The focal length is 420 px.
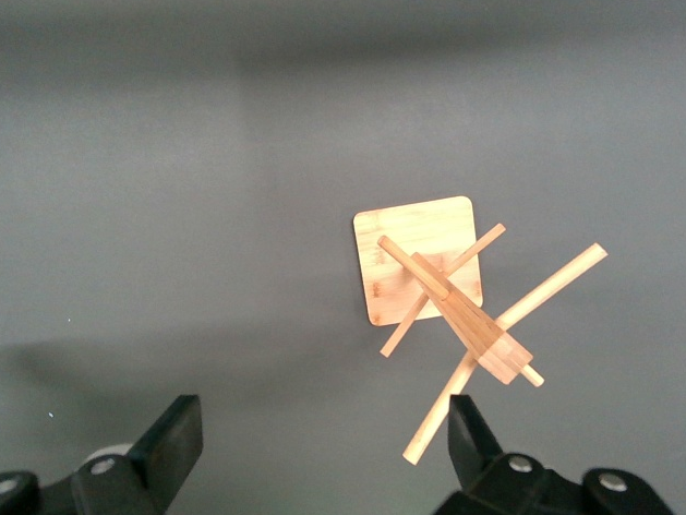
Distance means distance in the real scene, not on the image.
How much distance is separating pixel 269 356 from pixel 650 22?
26.62 inches

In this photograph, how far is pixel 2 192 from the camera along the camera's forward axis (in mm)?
575

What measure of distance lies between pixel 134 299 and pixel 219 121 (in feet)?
0.908

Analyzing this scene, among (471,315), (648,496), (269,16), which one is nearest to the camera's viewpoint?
(648,496)

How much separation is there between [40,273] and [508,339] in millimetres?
627

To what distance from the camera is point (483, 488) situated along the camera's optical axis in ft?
0.313

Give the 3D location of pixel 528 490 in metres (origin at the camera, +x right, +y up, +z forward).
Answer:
(0.042, -0.053, 0.094)

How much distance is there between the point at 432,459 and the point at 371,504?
0.392ft

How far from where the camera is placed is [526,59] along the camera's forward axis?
1.801 feet

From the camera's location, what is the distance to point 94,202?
0.577m

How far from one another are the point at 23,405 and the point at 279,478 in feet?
1.300

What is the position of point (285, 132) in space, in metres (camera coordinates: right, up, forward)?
(-0.077, 0.166, 0.563)

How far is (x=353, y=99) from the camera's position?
0.557 m

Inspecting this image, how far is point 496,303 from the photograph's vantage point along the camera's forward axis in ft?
1.968

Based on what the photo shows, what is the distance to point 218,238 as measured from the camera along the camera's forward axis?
1.917ft

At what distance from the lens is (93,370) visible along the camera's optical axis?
0.613m

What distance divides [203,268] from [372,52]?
369mm

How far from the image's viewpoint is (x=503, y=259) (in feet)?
1.936

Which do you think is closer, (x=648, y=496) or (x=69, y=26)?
(x=648, y=496)

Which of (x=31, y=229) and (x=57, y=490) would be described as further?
(x=31, y=229)

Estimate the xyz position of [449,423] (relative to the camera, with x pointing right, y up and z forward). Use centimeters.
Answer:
(3.7, -5.8, 14.7)

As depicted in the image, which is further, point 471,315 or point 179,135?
point 179,135

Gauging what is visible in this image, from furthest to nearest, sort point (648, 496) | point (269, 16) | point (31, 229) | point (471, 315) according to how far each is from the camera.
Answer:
point (31, 229), point (269, 16), point (471, 315), point (648, 496)
